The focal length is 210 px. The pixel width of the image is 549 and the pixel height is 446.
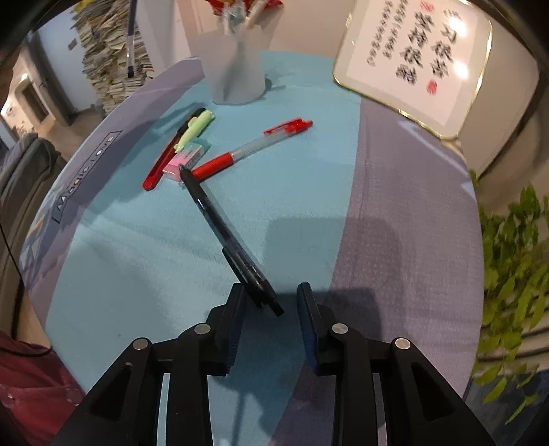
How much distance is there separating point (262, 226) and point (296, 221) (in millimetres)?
24

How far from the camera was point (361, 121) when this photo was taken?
19.6 centimetres

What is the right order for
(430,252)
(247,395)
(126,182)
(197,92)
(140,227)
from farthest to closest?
(197,92), (126,182), (140,227), (430,252), (247,395)

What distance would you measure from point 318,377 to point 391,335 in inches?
2.09

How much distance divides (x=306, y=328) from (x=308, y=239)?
6.8 centimetres

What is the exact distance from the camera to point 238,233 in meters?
0.145

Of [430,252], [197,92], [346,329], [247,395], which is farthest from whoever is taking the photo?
[197,92]

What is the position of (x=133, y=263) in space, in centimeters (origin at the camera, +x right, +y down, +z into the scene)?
(-10.9, 2.3, 13.8)

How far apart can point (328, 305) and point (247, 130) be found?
17.7 cm

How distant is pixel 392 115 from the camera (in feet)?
0.663

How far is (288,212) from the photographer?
0.151 meters

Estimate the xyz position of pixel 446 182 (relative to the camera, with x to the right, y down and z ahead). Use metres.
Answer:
(0.178, -0.053, 0.158)

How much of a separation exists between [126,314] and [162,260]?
0.052 metres

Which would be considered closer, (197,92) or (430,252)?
(430,252)

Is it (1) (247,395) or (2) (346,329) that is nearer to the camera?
(2) (346,329)

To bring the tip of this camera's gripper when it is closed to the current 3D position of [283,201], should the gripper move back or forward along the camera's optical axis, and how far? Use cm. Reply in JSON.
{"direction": "forward", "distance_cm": 2.6}

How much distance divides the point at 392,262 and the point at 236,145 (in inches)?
6.56

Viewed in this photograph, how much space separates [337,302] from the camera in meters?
0.121

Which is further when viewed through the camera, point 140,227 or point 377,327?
point 140,227

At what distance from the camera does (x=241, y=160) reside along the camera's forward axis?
0.578 ft

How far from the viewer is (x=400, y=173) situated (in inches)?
6.44

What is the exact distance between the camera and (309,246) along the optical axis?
139mm

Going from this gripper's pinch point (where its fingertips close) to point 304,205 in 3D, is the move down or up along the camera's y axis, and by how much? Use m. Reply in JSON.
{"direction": "up", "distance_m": 0.058}

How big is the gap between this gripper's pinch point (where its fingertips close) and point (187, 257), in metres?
0.065

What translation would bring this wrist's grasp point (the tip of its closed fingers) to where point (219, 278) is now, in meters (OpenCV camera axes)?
(-0.036, -0.008, 0.003)

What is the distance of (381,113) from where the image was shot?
204mm

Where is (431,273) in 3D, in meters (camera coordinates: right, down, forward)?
(0.118, 0.029, 0.123)
